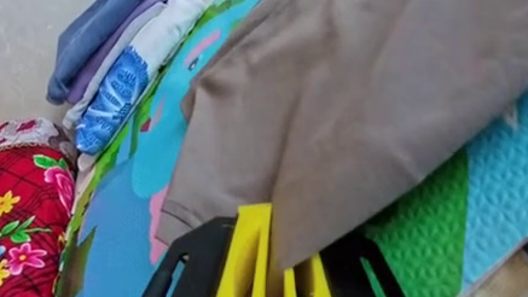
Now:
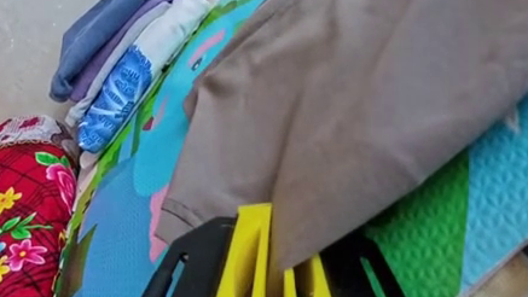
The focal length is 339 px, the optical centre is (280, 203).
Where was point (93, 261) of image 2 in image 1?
[93, 263]
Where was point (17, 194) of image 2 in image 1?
[15, 198]
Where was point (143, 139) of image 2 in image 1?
[141, 140]
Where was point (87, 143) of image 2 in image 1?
[85, 145]
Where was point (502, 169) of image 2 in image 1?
[501, 167]
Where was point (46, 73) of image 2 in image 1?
[42, 75]
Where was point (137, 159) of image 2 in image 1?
[135, 161]
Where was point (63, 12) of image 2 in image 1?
[58, 14]
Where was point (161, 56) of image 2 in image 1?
[157, 56]
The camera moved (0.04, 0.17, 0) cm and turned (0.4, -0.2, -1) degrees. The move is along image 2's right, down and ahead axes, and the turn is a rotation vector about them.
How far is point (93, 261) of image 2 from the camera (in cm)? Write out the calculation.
Same point in image 1: (93, 263)
Lens distortion: too large to triangulate
Estimated depth: about 43.9 cm
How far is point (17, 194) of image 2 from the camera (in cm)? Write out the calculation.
Same point in image 1: (15, 198)
Lens distortion: too large to triangulate
Estimated depth: about 62.9 cm
